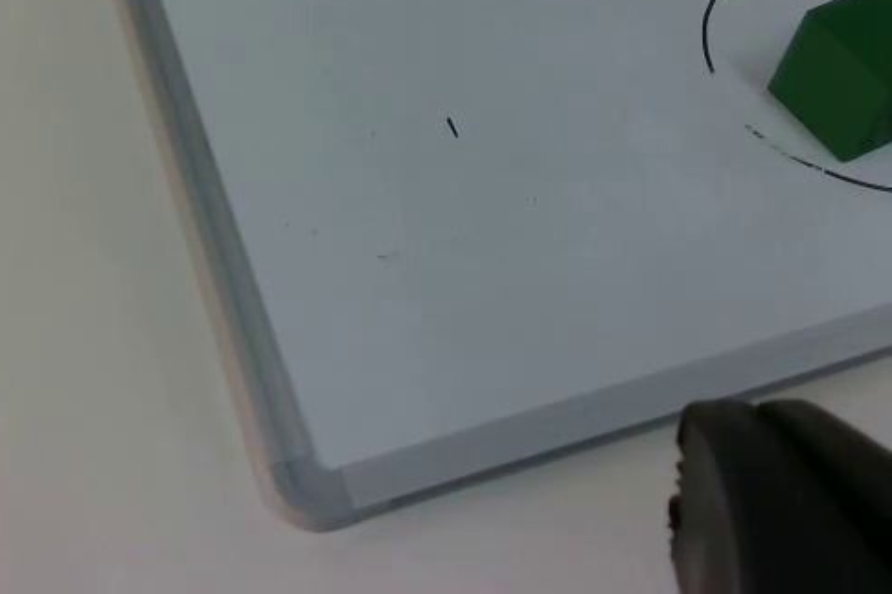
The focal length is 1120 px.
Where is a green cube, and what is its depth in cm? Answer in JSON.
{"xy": [832, 79], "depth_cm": 48.1}
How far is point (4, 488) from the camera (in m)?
0.399
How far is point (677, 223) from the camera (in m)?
0.472
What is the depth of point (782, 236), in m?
0.468
